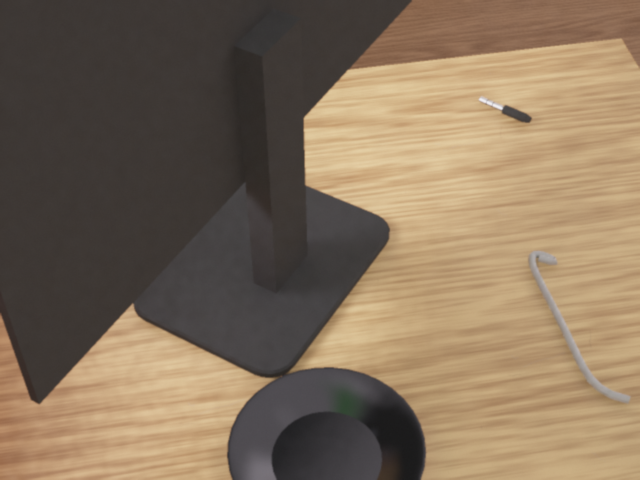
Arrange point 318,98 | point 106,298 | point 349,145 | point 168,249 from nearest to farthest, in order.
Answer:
point 106,298
point 168,249
point 318,98
point 349,145

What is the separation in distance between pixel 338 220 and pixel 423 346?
16.5 cm

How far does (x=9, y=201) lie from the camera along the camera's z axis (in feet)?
2.146

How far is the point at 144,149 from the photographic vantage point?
0.764 m

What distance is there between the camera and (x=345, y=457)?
892 millimetres

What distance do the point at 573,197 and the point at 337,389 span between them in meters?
0.341

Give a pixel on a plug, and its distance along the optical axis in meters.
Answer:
[507, 110], 1.180 meters

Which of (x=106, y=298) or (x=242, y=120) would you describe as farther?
(x=242, y=120)

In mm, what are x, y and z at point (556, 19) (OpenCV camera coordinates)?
(569, -531, 2635)

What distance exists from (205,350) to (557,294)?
32.8cm

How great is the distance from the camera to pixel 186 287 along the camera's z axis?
101.1 centimetres

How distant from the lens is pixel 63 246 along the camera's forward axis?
28.42 inches

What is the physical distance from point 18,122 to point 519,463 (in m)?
0.492

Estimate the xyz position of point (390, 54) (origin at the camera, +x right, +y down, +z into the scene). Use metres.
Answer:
(0.164, -0.432, 2.548)

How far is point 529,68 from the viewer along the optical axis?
1.243 metres

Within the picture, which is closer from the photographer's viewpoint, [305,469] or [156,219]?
[156,219]

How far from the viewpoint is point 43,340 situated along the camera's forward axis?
74.3 cm

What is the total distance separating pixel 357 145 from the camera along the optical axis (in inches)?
45.55
